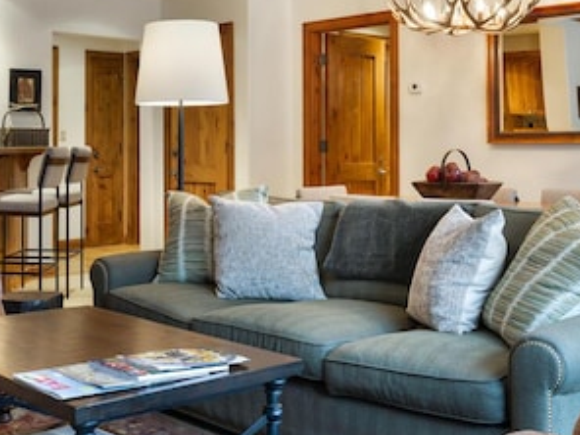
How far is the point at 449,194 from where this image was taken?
4721mm

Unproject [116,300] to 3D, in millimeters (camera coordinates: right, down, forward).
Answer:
(-749, 358, 3812)

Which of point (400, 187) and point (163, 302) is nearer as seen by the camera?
point (163, 302)

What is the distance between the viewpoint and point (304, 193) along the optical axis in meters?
4.71

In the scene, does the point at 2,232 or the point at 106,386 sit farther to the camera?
the point at 2,232

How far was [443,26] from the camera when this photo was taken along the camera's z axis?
16.7 feet

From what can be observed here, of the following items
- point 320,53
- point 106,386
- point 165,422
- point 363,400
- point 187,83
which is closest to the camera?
point 106,386

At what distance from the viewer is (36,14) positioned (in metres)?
7.11

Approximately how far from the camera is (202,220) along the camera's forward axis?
13.1 ft

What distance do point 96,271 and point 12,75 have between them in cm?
367

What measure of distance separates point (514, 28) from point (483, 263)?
10.5 ft

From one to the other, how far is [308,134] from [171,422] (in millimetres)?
3980

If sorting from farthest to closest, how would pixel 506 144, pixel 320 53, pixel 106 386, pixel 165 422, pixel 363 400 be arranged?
pixel 320 53, pixel 506 144, pixel 165 422, pixel 363 400, pixel 106 386

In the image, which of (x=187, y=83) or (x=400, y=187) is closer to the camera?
(x=187, y=83)

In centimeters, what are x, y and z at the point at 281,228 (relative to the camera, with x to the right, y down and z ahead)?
(-4, 4, 370)

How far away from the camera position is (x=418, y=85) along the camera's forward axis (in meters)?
6.39

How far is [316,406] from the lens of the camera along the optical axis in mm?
2956

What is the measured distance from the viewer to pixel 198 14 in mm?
7427

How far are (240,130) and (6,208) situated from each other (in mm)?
2101

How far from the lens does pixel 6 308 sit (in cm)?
406

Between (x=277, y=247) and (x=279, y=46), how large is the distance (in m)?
3.82

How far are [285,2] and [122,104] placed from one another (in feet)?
7.87

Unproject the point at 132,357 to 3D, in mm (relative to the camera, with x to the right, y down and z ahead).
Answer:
(-412, 363, 2313)
